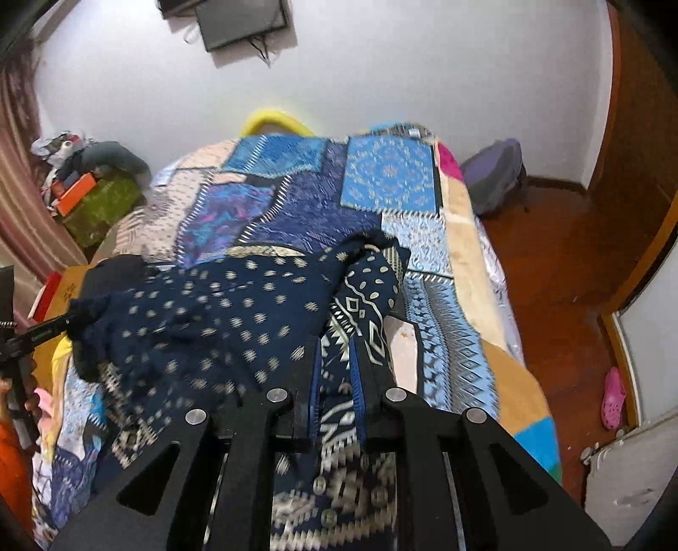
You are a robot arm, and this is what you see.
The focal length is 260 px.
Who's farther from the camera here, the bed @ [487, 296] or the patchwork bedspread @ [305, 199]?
patchwork bedspread
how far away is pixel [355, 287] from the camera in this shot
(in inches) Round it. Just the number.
9
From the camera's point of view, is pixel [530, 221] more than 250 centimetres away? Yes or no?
No.
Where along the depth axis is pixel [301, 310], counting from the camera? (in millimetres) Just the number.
237
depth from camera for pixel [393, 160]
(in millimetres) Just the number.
510
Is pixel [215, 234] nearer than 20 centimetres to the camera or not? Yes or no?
No.
